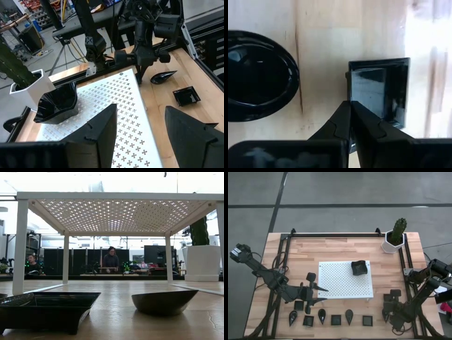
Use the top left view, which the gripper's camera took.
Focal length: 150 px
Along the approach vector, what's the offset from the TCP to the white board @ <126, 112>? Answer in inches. 5.8 in
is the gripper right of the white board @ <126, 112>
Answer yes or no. Yes
